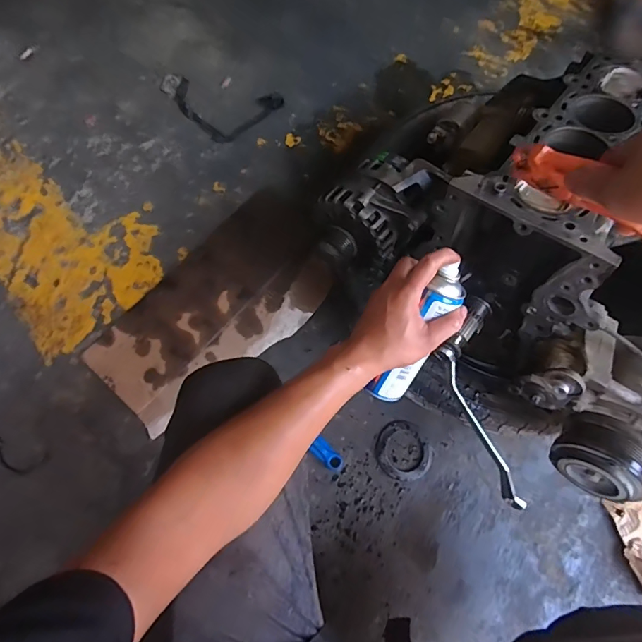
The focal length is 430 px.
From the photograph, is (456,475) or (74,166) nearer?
(456,475)

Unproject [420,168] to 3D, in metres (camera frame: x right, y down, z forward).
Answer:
(0.132, -0.202, 0.573)

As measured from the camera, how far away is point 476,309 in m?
0.624

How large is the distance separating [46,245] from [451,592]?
0.987m

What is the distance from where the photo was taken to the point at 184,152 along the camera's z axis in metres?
0.949

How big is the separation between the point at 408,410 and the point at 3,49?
121.5cm

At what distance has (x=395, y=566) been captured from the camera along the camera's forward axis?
0.711m

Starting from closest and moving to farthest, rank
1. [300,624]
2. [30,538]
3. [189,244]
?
[300,624] → [30,538] → [189,244]

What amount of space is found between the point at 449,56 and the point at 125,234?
2.870 ft

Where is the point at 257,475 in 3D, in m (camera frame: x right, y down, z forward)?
(-0.058, 0.140, 0.394)

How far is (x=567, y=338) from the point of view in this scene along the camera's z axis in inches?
22.06

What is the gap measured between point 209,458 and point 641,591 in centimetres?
75.4

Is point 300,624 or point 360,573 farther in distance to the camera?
point 360,573

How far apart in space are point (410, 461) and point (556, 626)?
30.6 centimetres

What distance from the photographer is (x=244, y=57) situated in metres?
1.051

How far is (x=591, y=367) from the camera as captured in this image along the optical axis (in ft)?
1.693

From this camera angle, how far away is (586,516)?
73.8cm

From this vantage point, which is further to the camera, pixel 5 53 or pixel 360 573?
pixel 5 53

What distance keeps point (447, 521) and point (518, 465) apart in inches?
6.21

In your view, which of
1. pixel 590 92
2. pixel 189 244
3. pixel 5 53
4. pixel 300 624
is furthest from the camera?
pixel 5 53

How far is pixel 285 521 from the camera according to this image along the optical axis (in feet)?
1.495

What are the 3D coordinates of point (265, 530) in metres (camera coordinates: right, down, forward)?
(-0.056, 0.212, 0.436)

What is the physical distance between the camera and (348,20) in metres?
1.093
